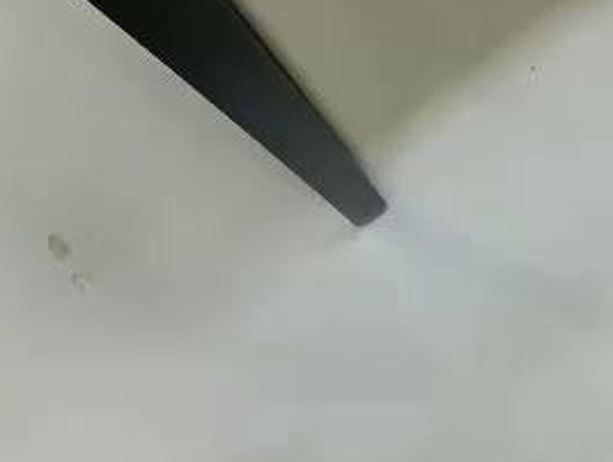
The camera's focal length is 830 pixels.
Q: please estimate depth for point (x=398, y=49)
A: Estimated at 250 mm.
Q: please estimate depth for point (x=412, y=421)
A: Estimated at 232 mm.
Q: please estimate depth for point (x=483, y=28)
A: Estimated at 245 mm.
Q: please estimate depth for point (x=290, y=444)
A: Estimated at 239 mm.
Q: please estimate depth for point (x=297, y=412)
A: Estimated at 240 mm.
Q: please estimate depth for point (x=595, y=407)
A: Estimated at 222 mm.
